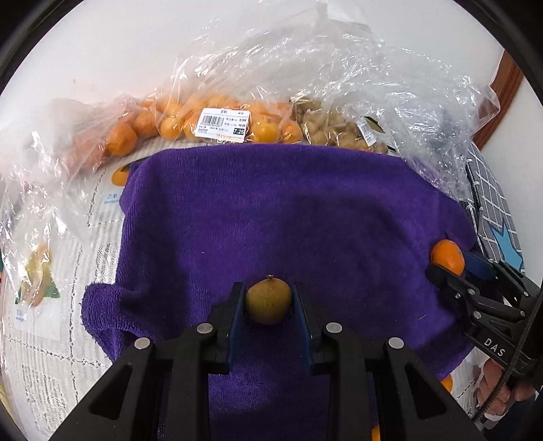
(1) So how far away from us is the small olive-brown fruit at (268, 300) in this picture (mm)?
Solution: 107 mm
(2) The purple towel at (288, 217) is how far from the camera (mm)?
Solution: 167 mm
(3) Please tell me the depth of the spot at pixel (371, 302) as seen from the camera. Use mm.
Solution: 137 mm
